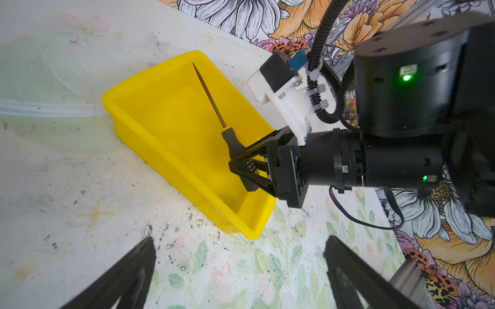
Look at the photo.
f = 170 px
jaw tips to the screwdriver forward along the tool axis: 17 centimetres
the yellow bin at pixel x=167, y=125 left-right offset from the fingertips: 12 centimetres to the left
jaw tips to the yellow bin forward along the tool axis: 22 centimetres
